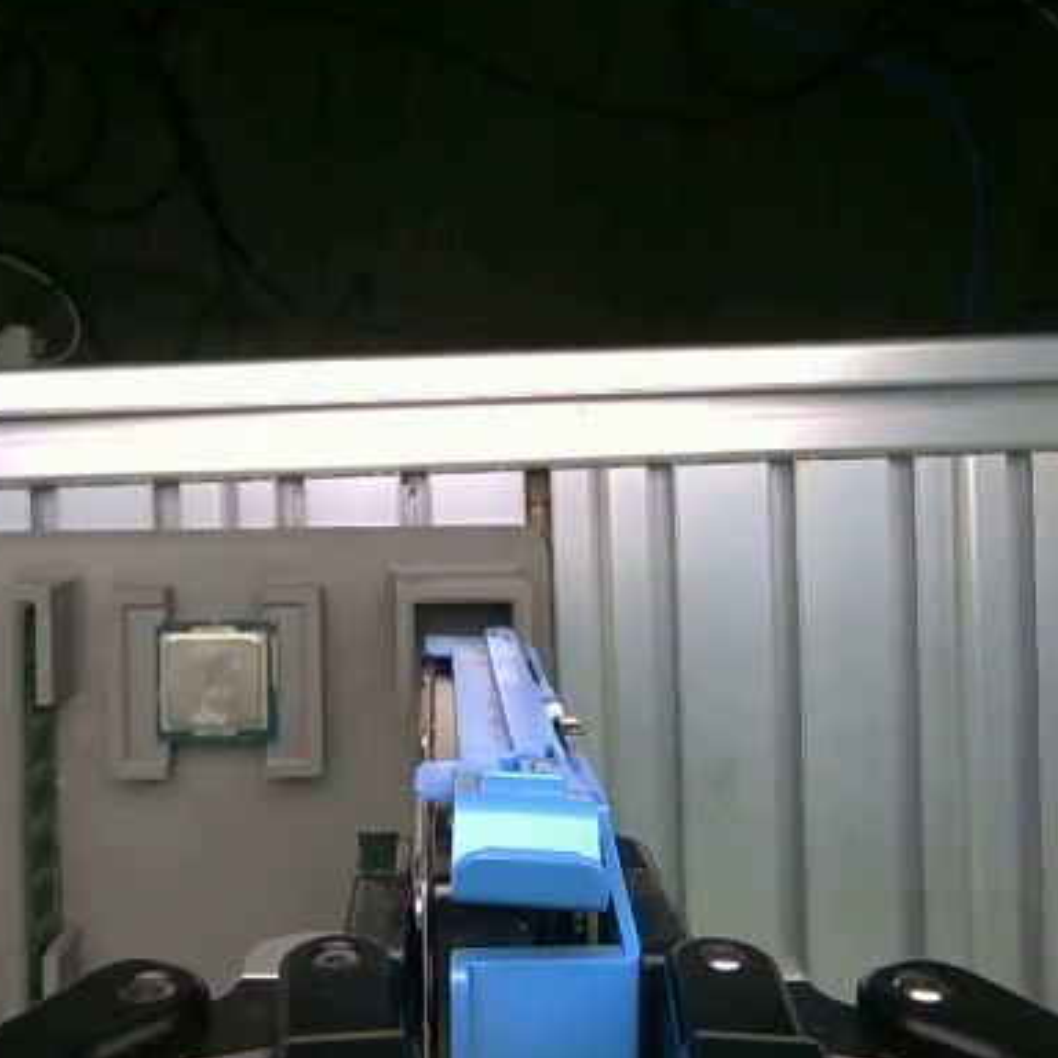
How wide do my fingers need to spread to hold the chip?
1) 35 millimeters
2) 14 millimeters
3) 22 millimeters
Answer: 1
